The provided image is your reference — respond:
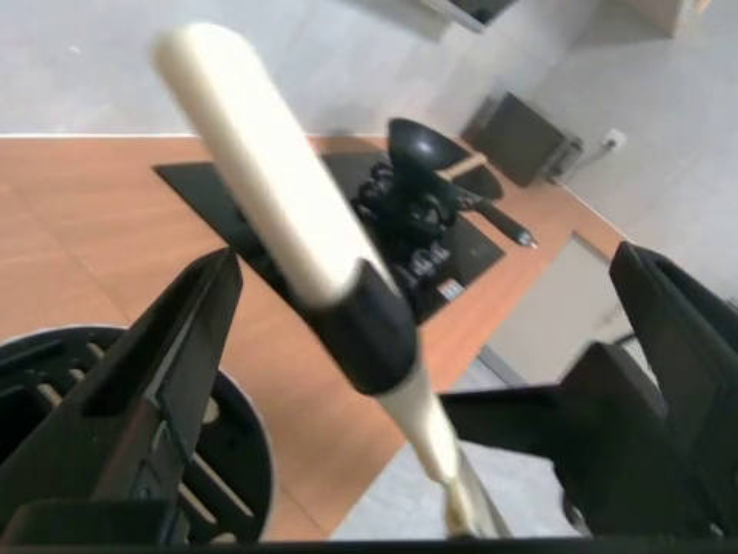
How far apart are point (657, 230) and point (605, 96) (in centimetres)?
61.0

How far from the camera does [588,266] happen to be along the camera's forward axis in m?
1.696

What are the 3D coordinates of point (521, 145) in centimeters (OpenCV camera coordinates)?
(58.2, -50.1, 184.9)

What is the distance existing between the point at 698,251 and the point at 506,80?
1.071 m

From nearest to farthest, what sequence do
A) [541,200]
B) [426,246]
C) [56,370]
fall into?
[56,370], [426,246], [541,200]

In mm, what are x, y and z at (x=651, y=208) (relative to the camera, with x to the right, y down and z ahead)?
(1167, -284, 1972)

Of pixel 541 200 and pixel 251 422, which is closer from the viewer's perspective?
pixel 251 422

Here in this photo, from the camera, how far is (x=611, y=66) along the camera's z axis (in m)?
1.813

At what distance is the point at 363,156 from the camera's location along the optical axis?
1.197 m

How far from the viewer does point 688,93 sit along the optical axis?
184.9 cm

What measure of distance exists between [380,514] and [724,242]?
164.9cm

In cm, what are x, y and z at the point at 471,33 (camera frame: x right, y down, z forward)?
(28.3, -67.3, 134.5)

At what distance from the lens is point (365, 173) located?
1.134 m

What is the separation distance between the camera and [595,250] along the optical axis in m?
1.696

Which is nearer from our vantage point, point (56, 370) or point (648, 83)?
point (56, 370)

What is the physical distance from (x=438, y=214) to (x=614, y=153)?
130.0 cm

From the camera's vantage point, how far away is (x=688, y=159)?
1.875 meters

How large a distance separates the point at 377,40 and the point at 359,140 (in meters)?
0.269

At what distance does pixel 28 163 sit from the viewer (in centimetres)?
56.3

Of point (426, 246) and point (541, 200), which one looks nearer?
point (426, 246)

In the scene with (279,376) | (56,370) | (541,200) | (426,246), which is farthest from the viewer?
(541,200)

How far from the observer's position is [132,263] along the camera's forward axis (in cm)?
53.8

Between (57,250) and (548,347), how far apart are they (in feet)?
5.993
